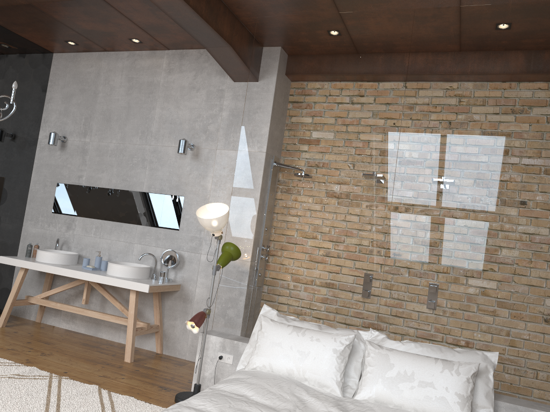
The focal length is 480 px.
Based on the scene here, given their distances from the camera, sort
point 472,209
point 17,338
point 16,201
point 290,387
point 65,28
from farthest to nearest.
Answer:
point 16,201, point 65,28, point 17,338, point 472,209, point 290,387

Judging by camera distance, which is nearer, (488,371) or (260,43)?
(488,371)

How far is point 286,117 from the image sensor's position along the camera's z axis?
4169 mm

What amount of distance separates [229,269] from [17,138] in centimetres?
347

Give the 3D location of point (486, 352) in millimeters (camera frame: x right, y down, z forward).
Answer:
(1419, 983, 3199)

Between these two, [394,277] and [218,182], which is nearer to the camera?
[394,277]

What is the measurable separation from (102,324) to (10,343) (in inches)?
37.9

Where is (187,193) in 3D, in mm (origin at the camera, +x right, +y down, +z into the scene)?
(-955, -137, 5181)

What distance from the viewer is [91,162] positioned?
18.8 ft

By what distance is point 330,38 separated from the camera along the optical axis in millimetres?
4109

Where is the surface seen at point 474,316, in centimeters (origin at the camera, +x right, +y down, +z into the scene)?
(144, 80, 344)

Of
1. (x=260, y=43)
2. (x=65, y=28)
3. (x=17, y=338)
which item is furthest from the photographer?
(x=65, y=28)

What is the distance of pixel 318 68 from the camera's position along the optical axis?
411 cm

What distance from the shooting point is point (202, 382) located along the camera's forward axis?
392 cm

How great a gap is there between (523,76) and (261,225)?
2.33 meters

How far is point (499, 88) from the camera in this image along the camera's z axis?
11.7 feet

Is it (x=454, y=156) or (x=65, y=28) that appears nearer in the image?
(x=454, y=156)

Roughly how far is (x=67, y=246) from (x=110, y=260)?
67 cm

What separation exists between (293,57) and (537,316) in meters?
2.81

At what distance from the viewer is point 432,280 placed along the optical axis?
3.57 metres

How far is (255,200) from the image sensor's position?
4.18 meters

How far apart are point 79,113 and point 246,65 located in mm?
2436

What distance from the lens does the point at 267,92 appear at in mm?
4266
